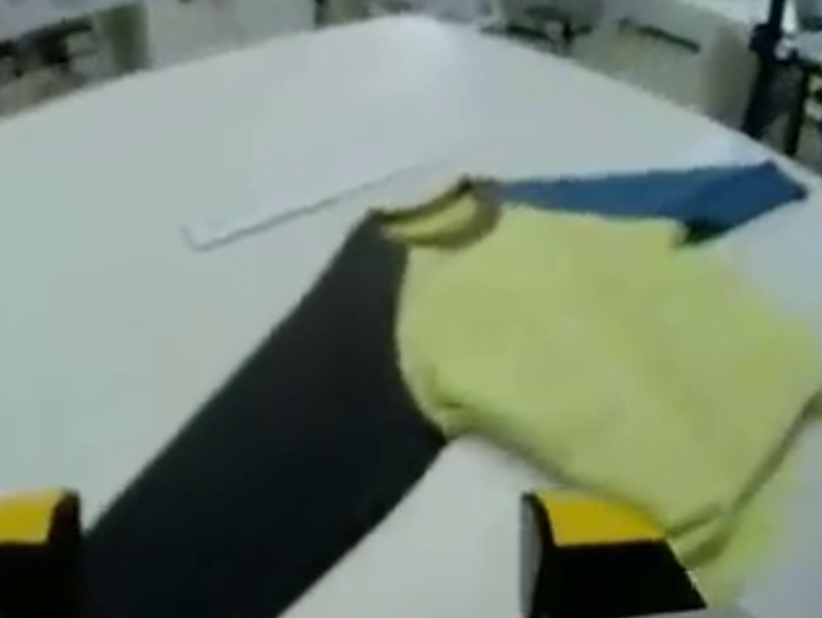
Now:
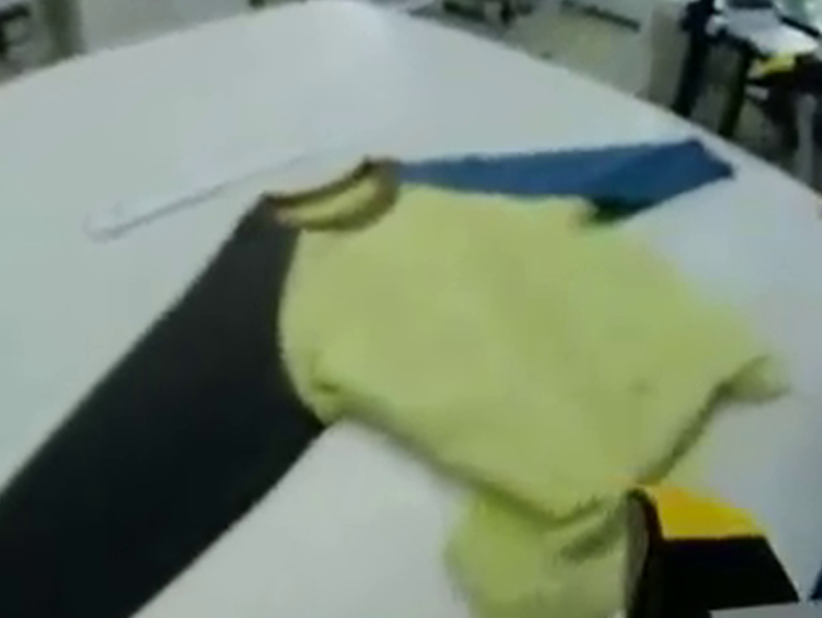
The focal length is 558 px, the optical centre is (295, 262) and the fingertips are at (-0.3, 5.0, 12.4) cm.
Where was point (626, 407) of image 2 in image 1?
[726, 423]
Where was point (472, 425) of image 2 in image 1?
[588, 440]
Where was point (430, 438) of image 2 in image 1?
[550, 453]
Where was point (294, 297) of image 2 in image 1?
[408, 312]
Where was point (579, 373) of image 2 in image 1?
[682, 390]
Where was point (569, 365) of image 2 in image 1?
[673, 382]
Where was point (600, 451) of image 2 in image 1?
[709, 465]
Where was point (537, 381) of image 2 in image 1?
[647, 397]
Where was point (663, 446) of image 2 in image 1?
[758, 461]
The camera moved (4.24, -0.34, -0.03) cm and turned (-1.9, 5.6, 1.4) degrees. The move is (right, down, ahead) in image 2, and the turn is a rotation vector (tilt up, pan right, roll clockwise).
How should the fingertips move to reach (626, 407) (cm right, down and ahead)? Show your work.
In image 1: (726, 423)
Lens distortion: too large to triangulate
Depth ≈ 28.4 cm
Right of the camera ≈ 19.9 cm
Down from the camera ≈ 8.7 cm
Offset = (right, down, depth) - fingertips = (19.9, 8.7, 28.4) - (-0.3, 5.0, 12.4) = (20.2, 3.7, 16.0) cm
Is that point where the fingertips would close? no
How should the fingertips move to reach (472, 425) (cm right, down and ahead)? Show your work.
In image 1: (588, 440)
Lens distortion: too large to triangulate
Depth ≈ 28.6 cm
Right of the camera ≈ 9.7 cm
Down from the camera ≈ 8.9 cm
Offset = (right, down, depth) - fingertips = (9.7, 8.9, 28.6) - (-0.3, 5.0, 12.4) = (10.0, 3.9, 16.2) cm
Is that point where the fingertips would close? no
